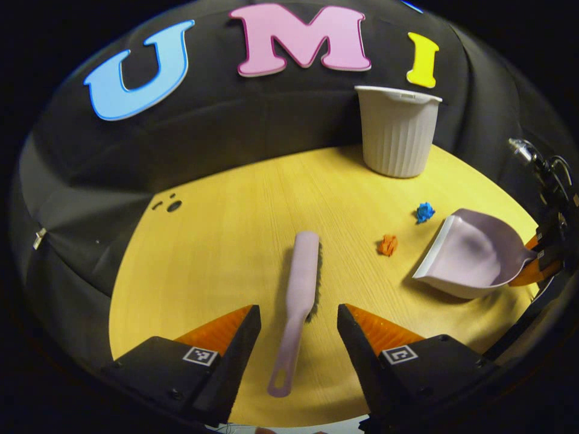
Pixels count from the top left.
depth from camera for the ribbed garbage bin located at (396, 135)
No need to be exact.
Answer: 348 mm
Camera-to-yellow desktop located at (222, 241) range? No need to be exact.
Answer: 372 mm
What's nearer the camera in this picture, the point at (241, 327) or the point at (408, 99)?
Answer: the point at (241, 327)
Please tell me the depth of the point at (215, 281) as seen from the camera. No need to be exact.
Answer: 298 mm
Which of the point at (324, 360) or the point at (441, 187) is the shorter distance from the camera?
Answer: the point at (324, 360)
distance from camera to the point at (192, 179)? No need to be exact.
Answer: 536 mm
From the camera, how far is the point at (182, 129)? No need to be exact.
Answer: 385 mm
